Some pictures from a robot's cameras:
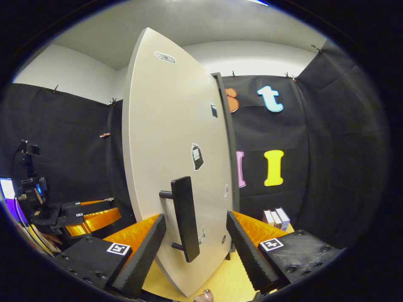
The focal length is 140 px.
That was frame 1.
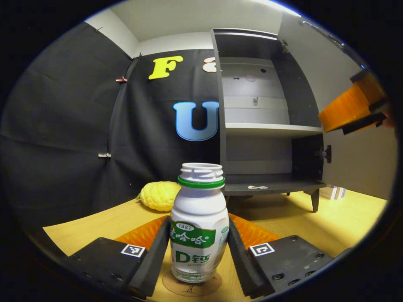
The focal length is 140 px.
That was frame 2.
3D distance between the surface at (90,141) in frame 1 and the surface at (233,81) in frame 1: 58.6 inches
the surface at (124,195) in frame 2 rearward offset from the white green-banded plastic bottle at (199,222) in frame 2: 30.1 inches
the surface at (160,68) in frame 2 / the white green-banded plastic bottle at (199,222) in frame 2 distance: 48.9 inches
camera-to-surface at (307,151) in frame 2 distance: 17.6 inches
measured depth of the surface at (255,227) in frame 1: 3.9 inches
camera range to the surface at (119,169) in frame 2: 33.8 inches
